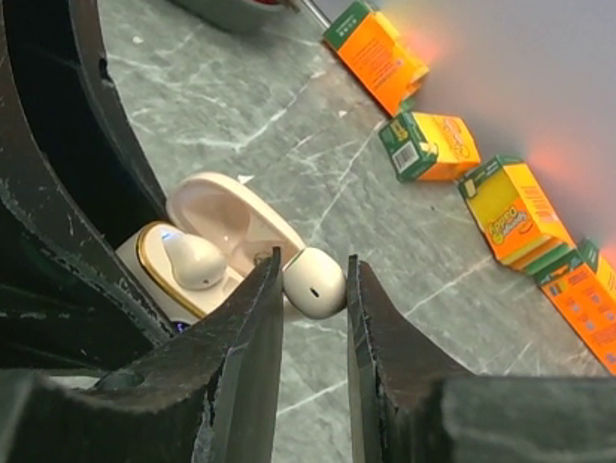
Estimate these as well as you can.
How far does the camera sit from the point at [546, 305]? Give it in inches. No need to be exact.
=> About 30 in from the camera.
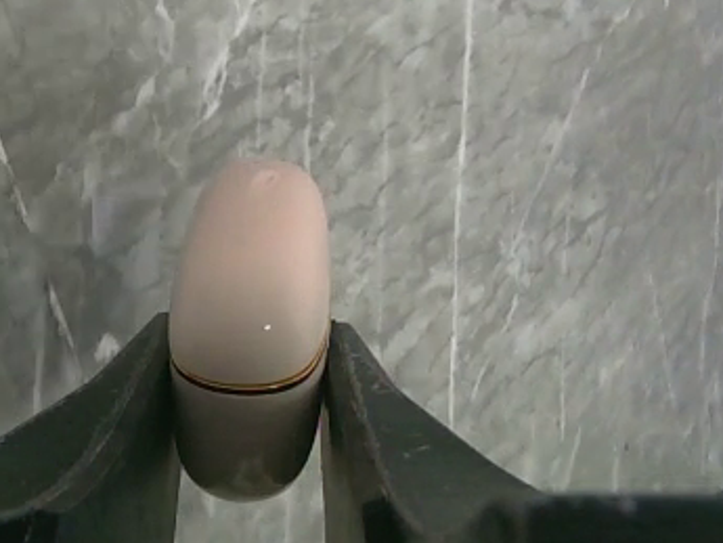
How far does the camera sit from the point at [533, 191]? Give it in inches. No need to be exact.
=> About 13 in from the camera.
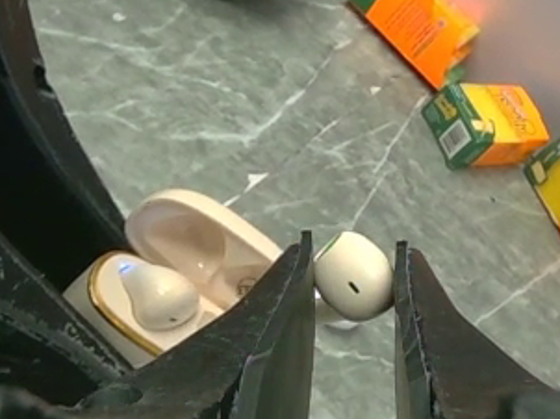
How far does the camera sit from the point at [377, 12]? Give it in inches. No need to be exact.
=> About 30 in from the camera.
